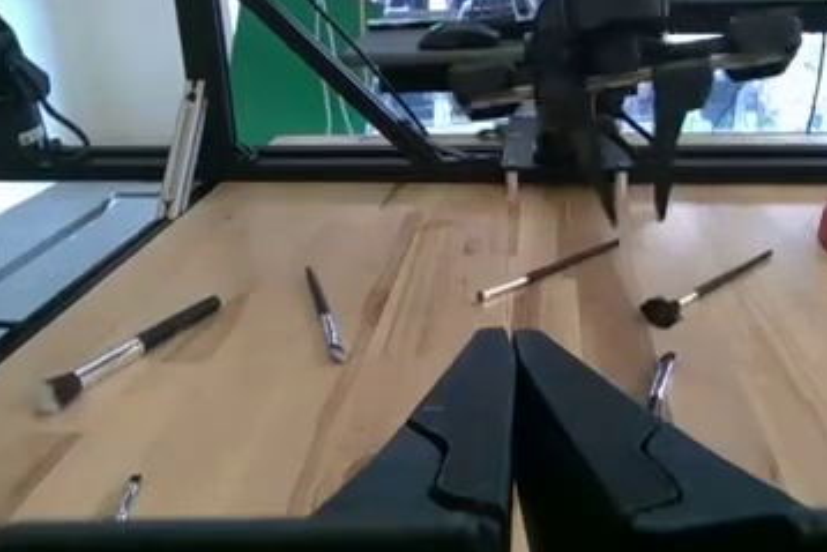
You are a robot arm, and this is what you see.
Relative to the silver ferrule at column 123, row 354, is the gripper positioned on the left or the right in this image?
1. right
2. left
-> 1
Is a rightward move of the brush at column 61, row 389 required to bring it in line with the stationary gripper?
1. Yes
2. No
-> 1
Compared with the dark handle at column 206, row 308, which side is the brush at column 61, row 389 on in the image, left or right?
1. left
2. right
-> 1
